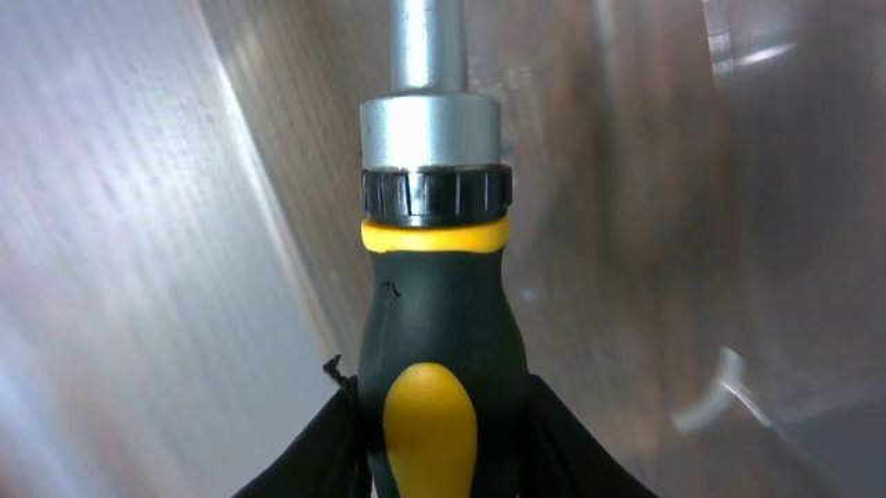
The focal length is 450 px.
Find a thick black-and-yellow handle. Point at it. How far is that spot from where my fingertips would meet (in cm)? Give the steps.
Where the fingertips would meet: pixel (438, 412), depth ≈ 9.5 cm
Thick black-and-yellow handle: pixel (445, 375), depth ≈ 7.5 cm
Forward = object depth − fingertip depth = 7.5 − 9.5 = -2.0 cm
Right of the fingertips ≈ 0.1 cm
Down from the fingertips ≈ -1.3 cm
Total distance = √(forward² + right² + down²) = √((-2.0)² + 0.1² + (-1.3)²) = 2.4 cm
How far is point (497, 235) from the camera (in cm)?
8.0
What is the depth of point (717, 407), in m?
0.184
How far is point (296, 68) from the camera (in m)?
0.150
